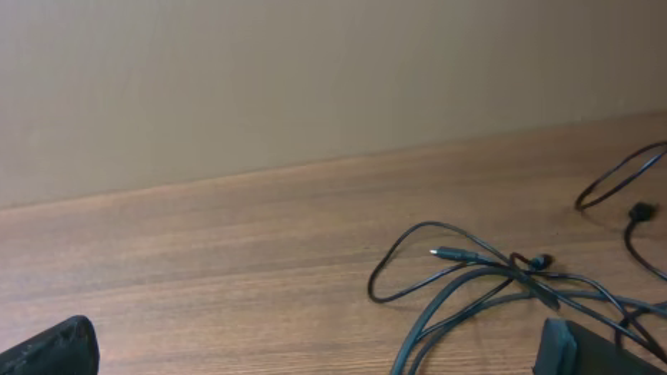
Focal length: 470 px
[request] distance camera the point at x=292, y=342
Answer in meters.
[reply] 0.354
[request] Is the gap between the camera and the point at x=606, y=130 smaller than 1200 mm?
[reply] yes
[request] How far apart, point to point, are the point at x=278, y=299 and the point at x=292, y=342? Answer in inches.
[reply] 2.1
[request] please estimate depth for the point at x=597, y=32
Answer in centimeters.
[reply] 54.7
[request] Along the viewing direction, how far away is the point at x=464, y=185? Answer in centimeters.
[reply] 51.6
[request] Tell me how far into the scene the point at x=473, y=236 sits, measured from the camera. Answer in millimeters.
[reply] 430
